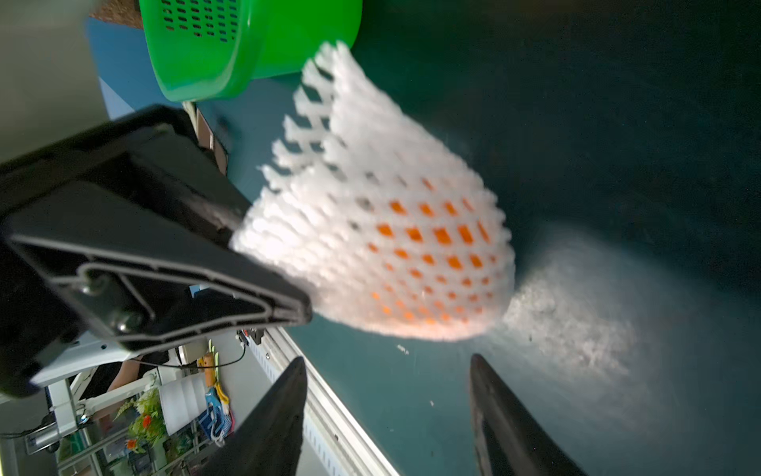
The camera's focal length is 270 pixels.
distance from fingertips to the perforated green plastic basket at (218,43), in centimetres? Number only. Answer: 36.9
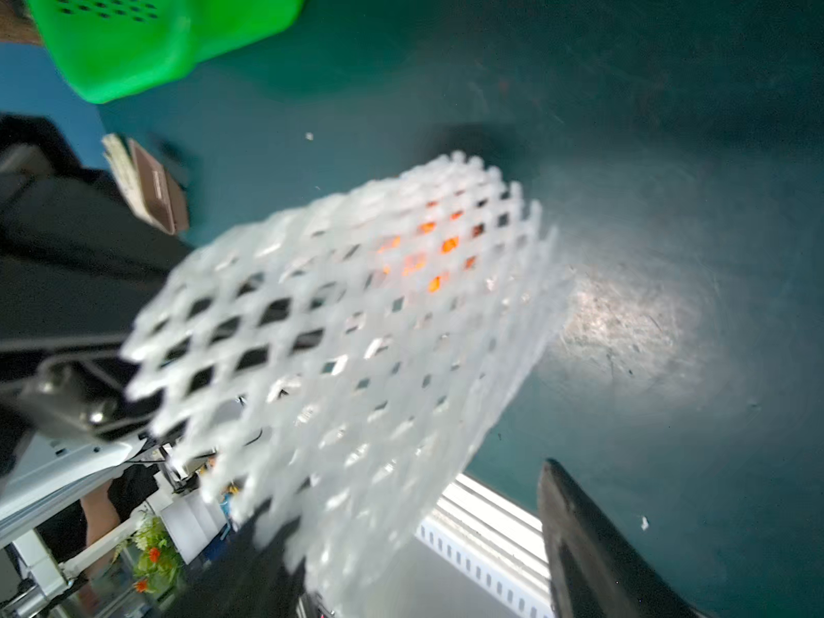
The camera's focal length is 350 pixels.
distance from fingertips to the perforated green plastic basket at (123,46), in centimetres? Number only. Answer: 43.0
